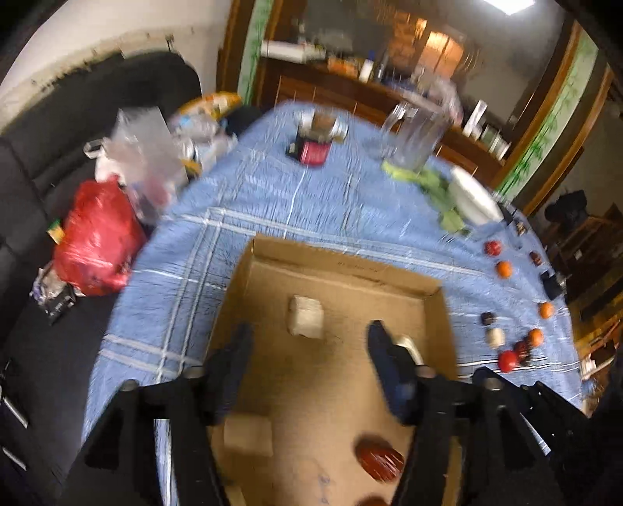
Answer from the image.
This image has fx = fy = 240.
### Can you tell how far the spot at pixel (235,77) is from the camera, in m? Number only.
1.017

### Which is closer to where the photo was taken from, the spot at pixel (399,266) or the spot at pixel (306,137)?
spot at pixel (399,266)

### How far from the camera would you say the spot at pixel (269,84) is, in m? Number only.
0.915

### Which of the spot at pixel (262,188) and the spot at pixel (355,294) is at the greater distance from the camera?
spot at pixel (262,188)

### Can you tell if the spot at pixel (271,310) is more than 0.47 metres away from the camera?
no

